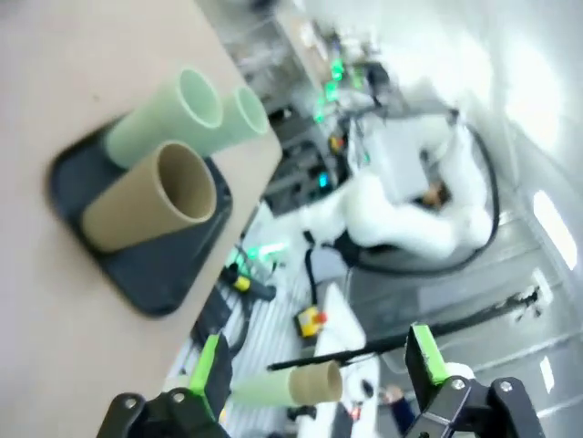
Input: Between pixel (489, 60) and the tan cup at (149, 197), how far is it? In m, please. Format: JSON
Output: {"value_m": 4.56}
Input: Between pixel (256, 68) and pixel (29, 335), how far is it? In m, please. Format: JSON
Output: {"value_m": 2.12}
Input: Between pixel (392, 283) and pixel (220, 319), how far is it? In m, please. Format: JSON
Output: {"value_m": 3.44}
